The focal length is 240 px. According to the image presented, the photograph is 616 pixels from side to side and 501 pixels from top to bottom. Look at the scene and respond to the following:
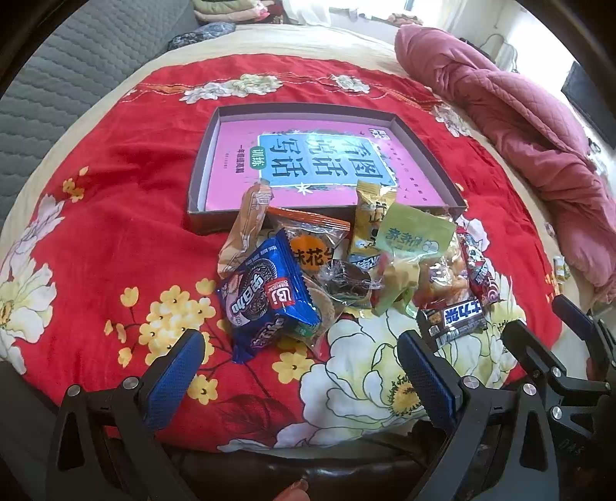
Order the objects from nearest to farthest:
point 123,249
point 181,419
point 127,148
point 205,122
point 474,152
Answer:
point 181,419 < point 123,249 < point 127,148 < point 205,122 < point 474,152

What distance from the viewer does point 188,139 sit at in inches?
10.67

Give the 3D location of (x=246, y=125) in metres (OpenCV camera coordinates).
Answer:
(-0.086, -0.210, 0.308)

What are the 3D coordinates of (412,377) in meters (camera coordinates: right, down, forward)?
(0.050, 0.051, 0.091)

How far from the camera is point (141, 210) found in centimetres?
21.2

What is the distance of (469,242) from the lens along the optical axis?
0.724ft

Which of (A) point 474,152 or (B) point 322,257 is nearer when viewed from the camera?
(B) point 322,257

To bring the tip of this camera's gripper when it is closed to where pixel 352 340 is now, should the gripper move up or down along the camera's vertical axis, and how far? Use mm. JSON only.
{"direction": "down", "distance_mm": 25}

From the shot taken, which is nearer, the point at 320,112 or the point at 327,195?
the point at 327,195

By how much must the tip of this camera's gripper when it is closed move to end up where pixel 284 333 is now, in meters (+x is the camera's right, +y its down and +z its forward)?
(-0.013, 0.013, 0.028)

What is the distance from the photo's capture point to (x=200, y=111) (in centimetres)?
31.2

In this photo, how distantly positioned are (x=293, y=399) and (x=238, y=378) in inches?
1.62

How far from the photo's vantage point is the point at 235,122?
308 millimetres

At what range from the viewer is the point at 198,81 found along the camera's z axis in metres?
0.382

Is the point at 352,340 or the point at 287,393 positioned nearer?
the point at 287,393

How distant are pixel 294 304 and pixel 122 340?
5.76 inches

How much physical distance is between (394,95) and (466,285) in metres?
0.489

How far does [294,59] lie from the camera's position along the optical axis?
476mm

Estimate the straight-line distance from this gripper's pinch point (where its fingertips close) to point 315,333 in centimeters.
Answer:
3.2

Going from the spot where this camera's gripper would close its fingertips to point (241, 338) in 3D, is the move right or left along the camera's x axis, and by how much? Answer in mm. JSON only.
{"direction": "left", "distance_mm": 42}

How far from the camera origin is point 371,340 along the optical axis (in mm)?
176

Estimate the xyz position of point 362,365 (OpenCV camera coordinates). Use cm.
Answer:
(4.5, 7.7, 16.5)

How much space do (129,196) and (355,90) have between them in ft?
1.569

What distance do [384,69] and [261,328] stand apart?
3.043ft

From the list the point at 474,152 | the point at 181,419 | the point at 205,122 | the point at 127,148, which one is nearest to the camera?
the point at 181,419

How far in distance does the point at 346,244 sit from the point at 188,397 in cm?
17.7

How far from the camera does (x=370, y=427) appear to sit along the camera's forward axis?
0.495 feet
